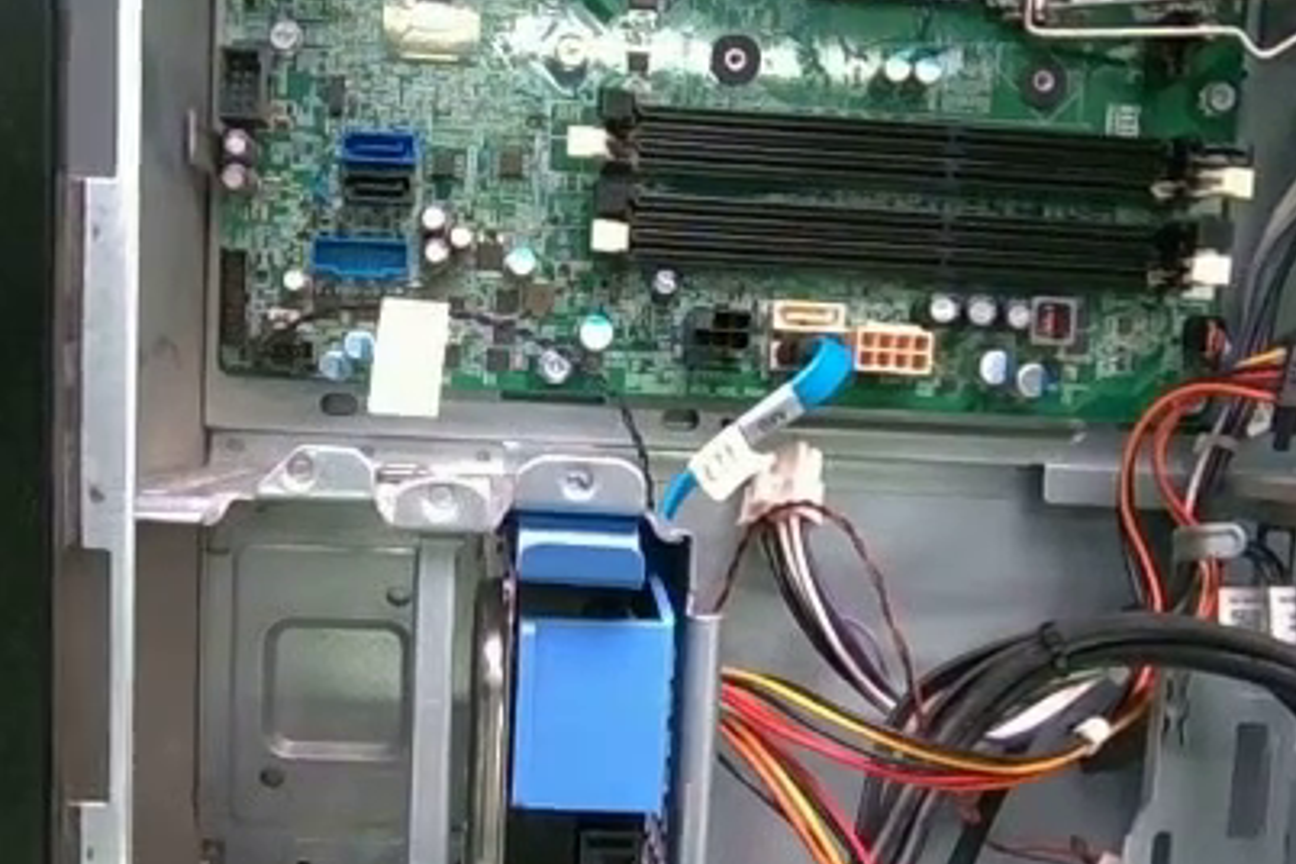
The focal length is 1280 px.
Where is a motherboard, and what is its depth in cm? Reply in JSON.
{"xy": [630, 56], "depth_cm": 29.6}
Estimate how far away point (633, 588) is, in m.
0.17
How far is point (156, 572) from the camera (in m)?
0.28
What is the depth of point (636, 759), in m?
0.17
